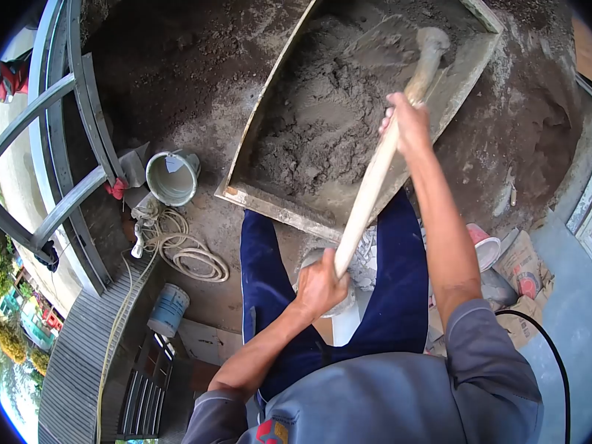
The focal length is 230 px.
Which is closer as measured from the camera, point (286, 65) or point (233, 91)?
point (286, 65)

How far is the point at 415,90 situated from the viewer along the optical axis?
0.313 m

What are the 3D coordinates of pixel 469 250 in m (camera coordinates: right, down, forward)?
(0.283, 0.044, 0.290)

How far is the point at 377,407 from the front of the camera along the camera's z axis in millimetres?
171

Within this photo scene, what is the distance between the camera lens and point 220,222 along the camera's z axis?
1.136 metres

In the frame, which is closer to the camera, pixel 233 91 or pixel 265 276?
pixel 265 276

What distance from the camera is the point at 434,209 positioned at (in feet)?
1.056

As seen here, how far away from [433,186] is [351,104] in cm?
42.6

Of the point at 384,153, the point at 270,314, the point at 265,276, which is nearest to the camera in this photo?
the point at 384,153

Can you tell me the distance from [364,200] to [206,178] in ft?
2.671

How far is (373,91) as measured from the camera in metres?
0.590

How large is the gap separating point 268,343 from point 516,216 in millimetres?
1524

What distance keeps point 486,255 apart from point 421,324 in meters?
0.948

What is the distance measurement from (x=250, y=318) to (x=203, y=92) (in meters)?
0.831

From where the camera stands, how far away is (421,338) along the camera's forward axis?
42.2 centimetres

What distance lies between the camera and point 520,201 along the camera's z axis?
0.844 meters

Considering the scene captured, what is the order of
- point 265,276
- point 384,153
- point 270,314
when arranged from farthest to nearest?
point 265,276, point 270,314, point 384,153

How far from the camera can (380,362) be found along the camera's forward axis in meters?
0.257

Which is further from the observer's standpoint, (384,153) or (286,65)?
(286,65)

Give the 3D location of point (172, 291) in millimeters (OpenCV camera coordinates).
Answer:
(-972, 527, 1524)

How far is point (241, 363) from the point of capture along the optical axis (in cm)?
35.7

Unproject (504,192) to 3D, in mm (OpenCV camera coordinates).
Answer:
(1120, -177, 828)

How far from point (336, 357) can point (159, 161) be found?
96.8 centimetres
